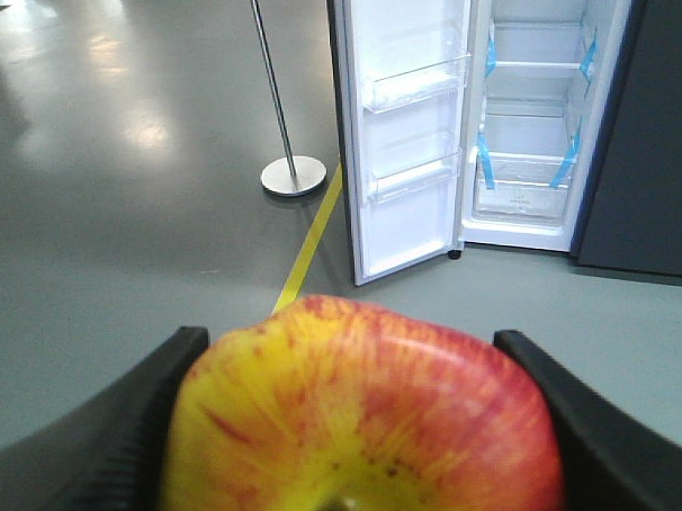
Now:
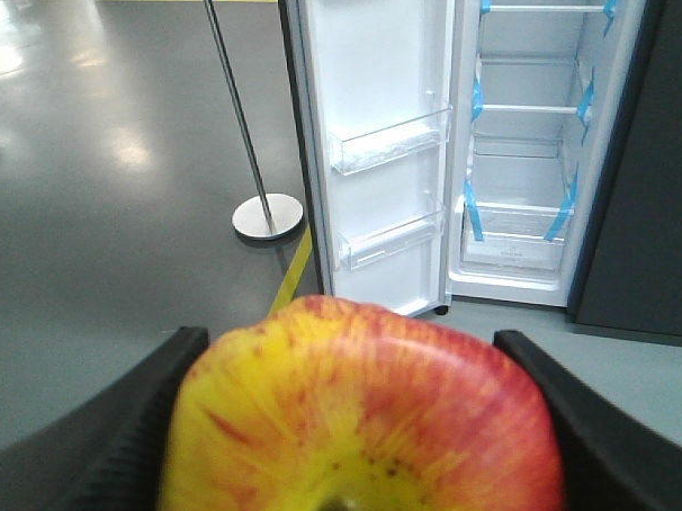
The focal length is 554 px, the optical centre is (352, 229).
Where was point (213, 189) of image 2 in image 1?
[239, 153]
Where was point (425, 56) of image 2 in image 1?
[447, 9]
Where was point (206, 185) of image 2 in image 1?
[233, 149]
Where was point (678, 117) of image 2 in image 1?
[669, 65]
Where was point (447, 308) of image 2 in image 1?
[460, 253]
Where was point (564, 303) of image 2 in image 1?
[567, 248]
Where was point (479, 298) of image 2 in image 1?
[489, 245]
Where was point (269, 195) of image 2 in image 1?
[295, 157]
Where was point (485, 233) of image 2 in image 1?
[496, 181]
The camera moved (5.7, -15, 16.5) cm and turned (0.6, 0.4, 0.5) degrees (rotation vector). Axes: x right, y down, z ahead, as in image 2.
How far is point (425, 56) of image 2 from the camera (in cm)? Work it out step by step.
In image 1: (447, 9)
Lens distortion: small
With the camera's turn undone = (447, 9) rotated by (-0.6, -0.4, -0.5) degrees = (441, 15)
Disparity in y = 15 − 56 = -41 px
Pixels from centre = 15 − 229 = -214 px
Depth = (focal length × move down − pixels from centre × move ahead) / disparity = (554 × (-15) − (-214) × 16.5) / (-41) = (-8310 − (-3531)) / (-41) = -4779 / (-41) = 116.6 cm
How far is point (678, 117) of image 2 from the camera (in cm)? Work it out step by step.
In image 1: (669, 65)
Lens distortion: small
With the camera's turn undone = (669, 65) rotated by (-0.6, -0.4, -0.5) degrees = (662, 69)
Disparity in y = 69 − 117 = -48 px
Pixels from centre = 69 − 229 = -160 px
Depth = (focal length × move down − pixels from centre × move ahead) / disparity = (554 × (-15) − (-160) × 16.5) / (-48) = (-8310 − (-2640)) / (-48) = -5670 / (-48) = 118.1 cm
